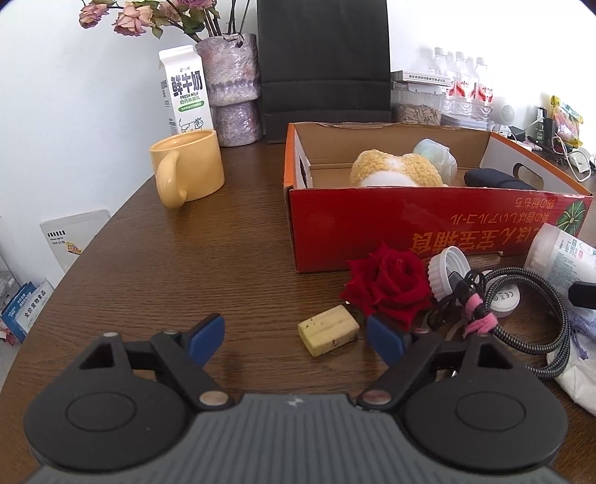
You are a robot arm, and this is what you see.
1. how about the spot at 405,369, is it farther than 3.9 centimetres from the camera
(a) Yes (b) No
(a) Yes
2. How far would I have to move to get from the spot at 221,367 to the spot at 233,157 in a straight line?
(a) 64.6 centimetres (b) 101.7 centimetres (c) 41.0 centimetres
(c) 41.0 centimetres
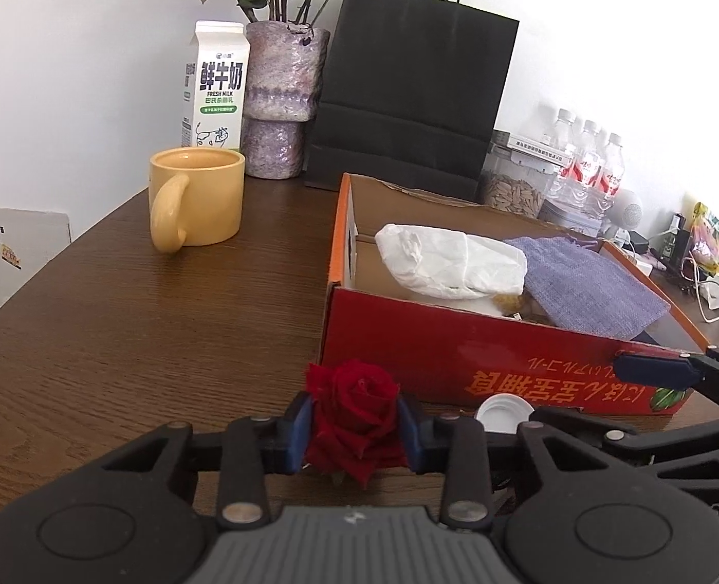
3. how about the spot at 418,313, is it farther than 13 centimetres from the camera
(a) Yes (b) No
(a) Yes
4. How far would I have to move to get from the spot at 418,313 to the spot at 317,157 in a straight line?
(a) 73.5 centimetres (b) 23.2 centimetres (c) 41.3 centimetres (d) 130.9 centimetres
(c) 41.3 centimetres
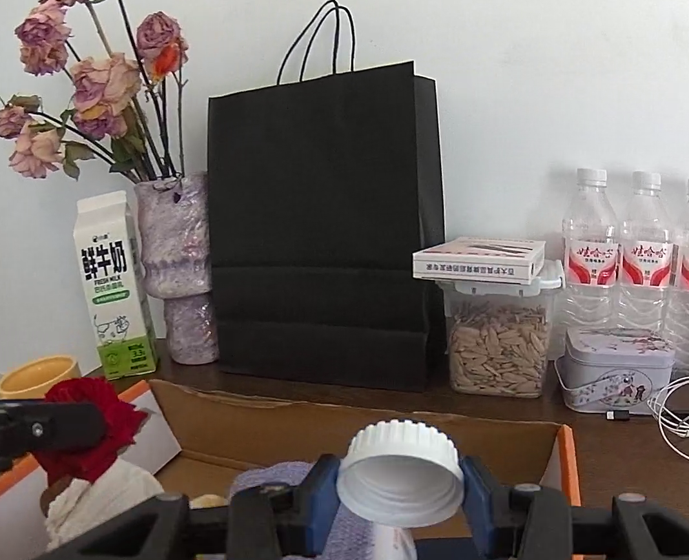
5. how about the spot at 196,486, is it farther than 70 centimetres from the camera
(a) No (b) Yes
(a) No
6. How far would I have to move to get from the spot at 63,126 to the spot at 395,468 in a straight line?
(a) 59.6 centimetres (b) 34.1 centimetres (c) 182.6 centimetres (d) 104.4 centimetres
(a) 59.6 centimetres
